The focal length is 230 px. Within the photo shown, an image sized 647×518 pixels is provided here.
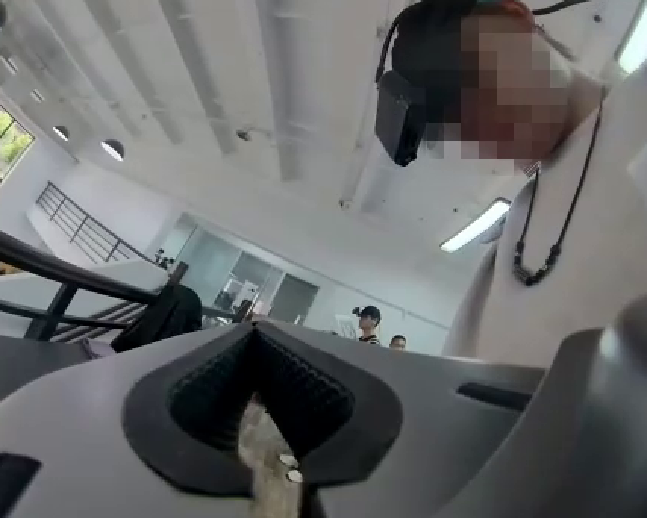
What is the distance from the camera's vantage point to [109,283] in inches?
26.18

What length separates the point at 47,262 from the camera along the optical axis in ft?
1.235

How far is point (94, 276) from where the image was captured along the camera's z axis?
1.910 ft

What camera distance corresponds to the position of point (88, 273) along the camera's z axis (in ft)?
1.815

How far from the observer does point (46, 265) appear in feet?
1.221

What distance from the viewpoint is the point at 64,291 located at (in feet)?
1.590

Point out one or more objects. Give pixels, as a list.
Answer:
- white ribbed ceiling (229, 5)
